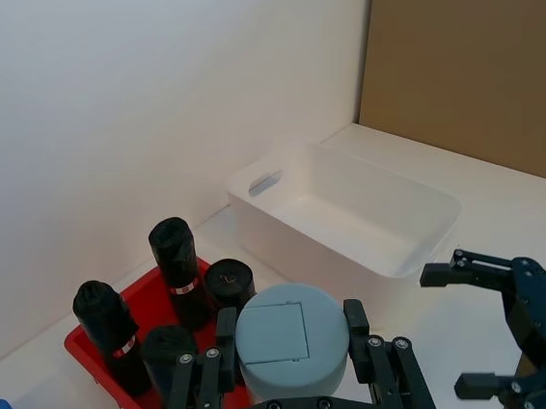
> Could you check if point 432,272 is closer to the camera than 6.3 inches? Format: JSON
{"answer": false}
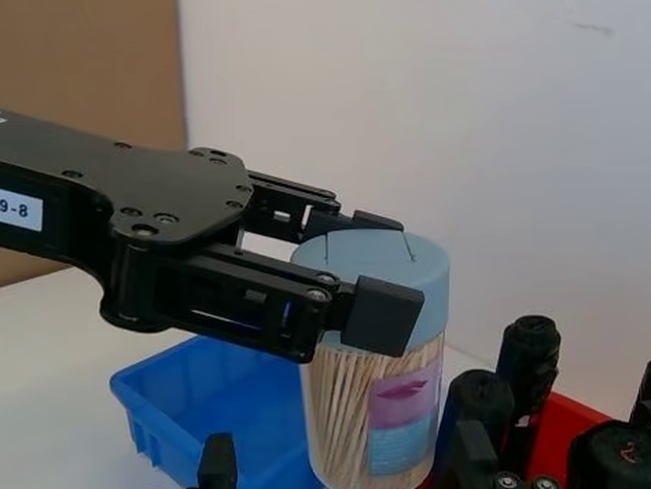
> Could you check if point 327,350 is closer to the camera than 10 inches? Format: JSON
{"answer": true}
